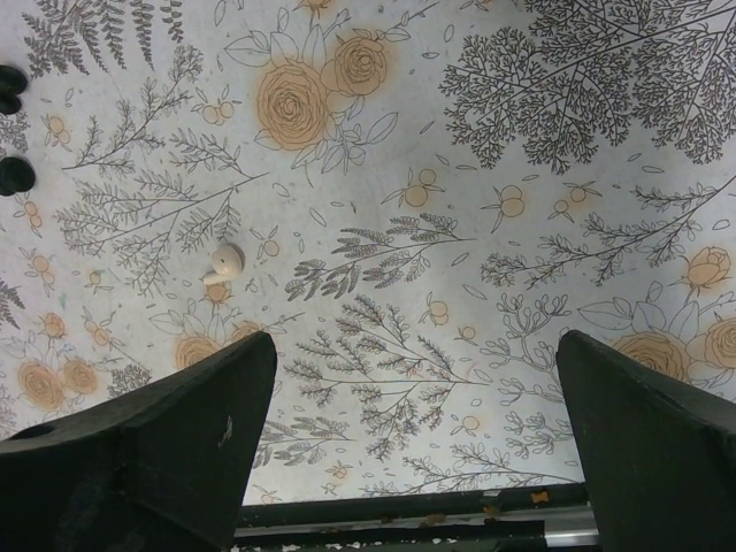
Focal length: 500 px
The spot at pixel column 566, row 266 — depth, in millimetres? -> It's 232 millimetres away.
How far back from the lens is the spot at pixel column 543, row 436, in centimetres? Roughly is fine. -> The camera is 26 centimetres from the spot at pixel column 543, row 436.
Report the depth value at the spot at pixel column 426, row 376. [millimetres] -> That's 275 millimetres.
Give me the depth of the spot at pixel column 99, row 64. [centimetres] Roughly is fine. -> I'd say 29 centimetres.
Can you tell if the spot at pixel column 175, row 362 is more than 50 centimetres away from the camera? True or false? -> False
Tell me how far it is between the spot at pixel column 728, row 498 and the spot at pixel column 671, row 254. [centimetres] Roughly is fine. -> Around 18 centimetres, point to point.
